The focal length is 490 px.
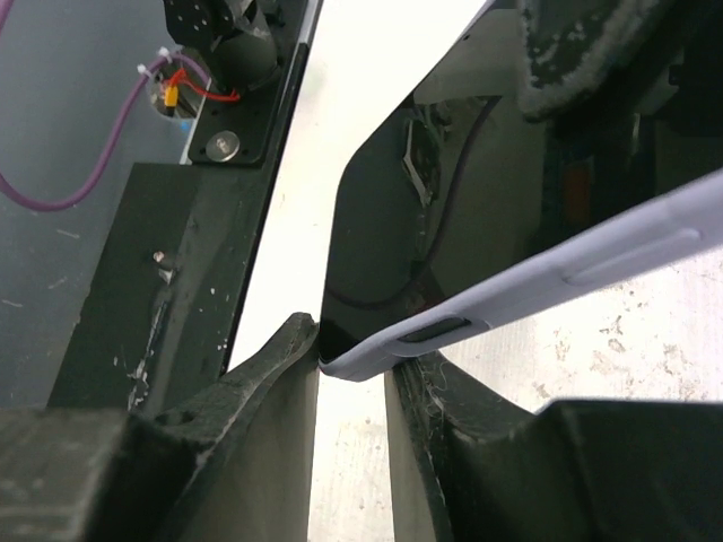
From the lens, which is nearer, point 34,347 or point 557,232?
point 557,232

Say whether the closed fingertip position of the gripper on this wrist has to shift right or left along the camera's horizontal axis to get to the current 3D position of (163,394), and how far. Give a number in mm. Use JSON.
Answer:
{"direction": "left", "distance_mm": 140}

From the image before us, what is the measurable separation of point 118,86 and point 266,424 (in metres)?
0.509

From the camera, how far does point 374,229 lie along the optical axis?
0.397 feet

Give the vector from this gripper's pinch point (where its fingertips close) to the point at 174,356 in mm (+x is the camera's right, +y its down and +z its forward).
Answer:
(-135, 45, 213)

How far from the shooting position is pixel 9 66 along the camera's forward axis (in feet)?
1.733

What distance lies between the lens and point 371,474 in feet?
1.023

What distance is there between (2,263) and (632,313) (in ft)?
1.669

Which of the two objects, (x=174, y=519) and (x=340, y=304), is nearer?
(x=174, y=519)

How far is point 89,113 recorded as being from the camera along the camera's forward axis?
18.75 inches

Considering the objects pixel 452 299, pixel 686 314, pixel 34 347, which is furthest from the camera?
pixel 34 347

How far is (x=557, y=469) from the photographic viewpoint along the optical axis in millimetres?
33

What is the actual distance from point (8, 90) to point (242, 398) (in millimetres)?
596

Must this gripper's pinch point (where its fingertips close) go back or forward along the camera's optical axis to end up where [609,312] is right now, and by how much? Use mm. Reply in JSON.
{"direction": "forward", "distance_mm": 170}

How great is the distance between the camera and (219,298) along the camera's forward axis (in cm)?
37.5

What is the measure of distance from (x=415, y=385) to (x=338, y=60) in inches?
16.13

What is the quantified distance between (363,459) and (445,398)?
0.252 m

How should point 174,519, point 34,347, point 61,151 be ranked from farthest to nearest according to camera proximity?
point 61,151 > point 34,347 > point 174,519

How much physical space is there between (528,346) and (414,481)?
0.261m

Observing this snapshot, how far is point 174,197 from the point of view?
1.369 feet

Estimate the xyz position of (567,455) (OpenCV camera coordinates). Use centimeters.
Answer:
(1.4, 1.2, 3.2)

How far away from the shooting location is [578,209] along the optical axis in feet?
0.215

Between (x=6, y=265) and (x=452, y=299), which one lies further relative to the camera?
(x=6, y=265)

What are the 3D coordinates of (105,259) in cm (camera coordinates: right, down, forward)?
(-21.3, -1.0, 40.7)

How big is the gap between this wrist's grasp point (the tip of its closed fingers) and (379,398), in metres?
0.192

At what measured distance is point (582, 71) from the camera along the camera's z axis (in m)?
0.071

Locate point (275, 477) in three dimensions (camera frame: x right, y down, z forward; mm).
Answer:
(-13, 31, 74)
